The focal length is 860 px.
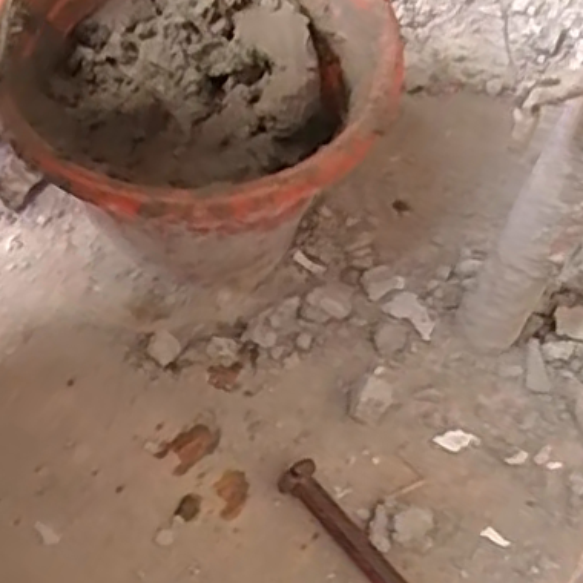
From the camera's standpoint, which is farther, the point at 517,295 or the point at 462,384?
the point at 462,384

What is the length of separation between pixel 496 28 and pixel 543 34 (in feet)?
0.131

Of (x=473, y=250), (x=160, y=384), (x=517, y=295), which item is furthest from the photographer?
(x=473, y=250)

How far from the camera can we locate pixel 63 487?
0.531 meters

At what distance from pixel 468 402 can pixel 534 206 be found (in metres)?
0.164

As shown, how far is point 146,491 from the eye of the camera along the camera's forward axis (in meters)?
0.531

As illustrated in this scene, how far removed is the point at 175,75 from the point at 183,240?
10.0 cm

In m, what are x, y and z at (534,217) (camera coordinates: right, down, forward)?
(0.127, -0.038, 0.467)

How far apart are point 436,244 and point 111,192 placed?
0.903 ft

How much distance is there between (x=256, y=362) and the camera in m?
0.584

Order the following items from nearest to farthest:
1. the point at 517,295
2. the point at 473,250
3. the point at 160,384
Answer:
the point at 517,295 → the point at 160,384 → the point at 473,250

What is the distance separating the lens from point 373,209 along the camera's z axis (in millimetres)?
656

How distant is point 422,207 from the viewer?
2.159 ft

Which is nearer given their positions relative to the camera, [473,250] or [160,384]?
[160,384]

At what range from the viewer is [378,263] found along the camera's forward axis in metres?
0.636

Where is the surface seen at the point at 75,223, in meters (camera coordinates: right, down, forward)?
(-0.161, -0.051, 0.636)

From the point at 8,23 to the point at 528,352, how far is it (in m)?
0.388

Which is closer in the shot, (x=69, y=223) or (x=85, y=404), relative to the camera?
(x=85, y=404)

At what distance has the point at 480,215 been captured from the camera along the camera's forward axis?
0.652 m

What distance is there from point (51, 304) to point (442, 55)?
38.9 centimetres

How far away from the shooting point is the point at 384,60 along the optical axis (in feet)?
1.732

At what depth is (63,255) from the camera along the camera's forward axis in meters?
0.626

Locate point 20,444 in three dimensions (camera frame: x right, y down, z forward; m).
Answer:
(-0.178, 0.100, 0.546)
